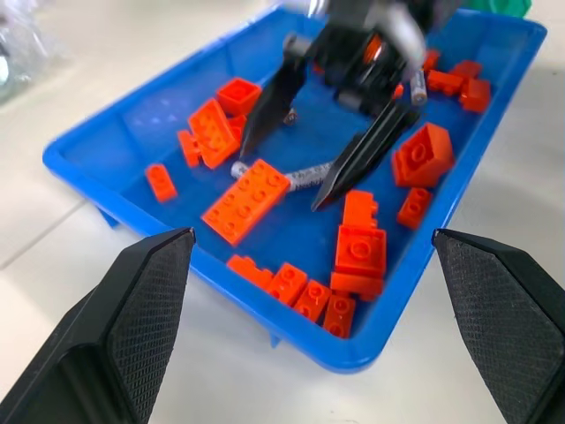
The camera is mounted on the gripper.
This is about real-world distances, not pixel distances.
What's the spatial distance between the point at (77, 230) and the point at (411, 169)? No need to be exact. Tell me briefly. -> Estimated: 24 centimetres.
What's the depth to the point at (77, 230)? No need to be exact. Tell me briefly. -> 25 centimetres.
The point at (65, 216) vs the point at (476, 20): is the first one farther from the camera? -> no
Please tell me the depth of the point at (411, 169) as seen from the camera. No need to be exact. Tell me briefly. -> 24 centimetres, roughly.
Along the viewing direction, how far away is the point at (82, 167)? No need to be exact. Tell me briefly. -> I'd estimate 23 centimetres.
